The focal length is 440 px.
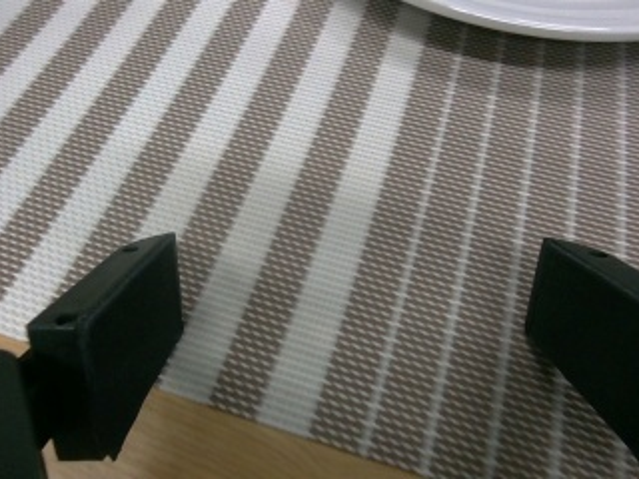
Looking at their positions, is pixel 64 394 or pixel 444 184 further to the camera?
pixel 444 184

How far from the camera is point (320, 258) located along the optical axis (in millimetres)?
109

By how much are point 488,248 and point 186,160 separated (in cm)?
8.4

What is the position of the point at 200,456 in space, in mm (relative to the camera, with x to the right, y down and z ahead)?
(-24, 45, 89)

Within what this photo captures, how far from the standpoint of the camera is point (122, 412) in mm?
67

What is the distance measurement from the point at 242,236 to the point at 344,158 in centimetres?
3.6

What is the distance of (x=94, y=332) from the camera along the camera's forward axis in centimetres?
6.0

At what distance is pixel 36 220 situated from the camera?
0.111 metres

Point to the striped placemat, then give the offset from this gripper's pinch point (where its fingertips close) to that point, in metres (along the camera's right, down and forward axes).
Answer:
(308, 200), offset (-0.009, -0.017, 0.003)

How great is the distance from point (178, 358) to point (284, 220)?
42mm

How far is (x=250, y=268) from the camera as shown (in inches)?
4.21

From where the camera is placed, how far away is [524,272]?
0.108m

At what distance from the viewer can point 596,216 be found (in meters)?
0.116

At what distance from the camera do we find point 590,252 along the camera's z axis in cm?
8.1

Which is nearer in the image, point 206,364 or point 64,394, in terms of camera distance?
point 64,394

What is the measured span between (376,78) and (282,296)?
7.6 cm

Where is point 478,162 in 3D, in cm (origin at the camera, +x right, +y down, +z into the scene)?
(4.4, -2.2, 12.3)

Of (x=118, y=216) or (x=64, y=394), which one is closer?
(x=64, y=394)
